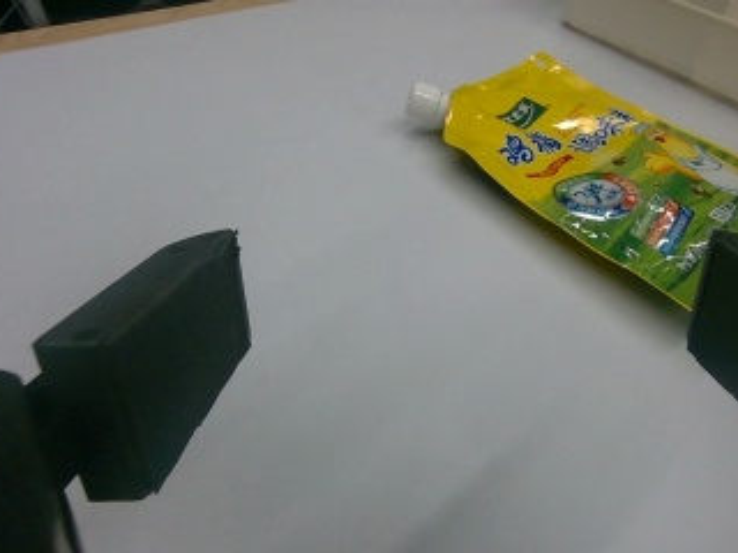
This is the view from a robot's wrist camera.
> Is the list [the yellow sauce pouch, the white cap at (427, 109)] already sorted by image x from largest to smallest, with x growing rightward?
yes
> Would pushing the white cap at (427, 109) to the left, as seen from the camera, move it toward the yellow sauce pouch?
no
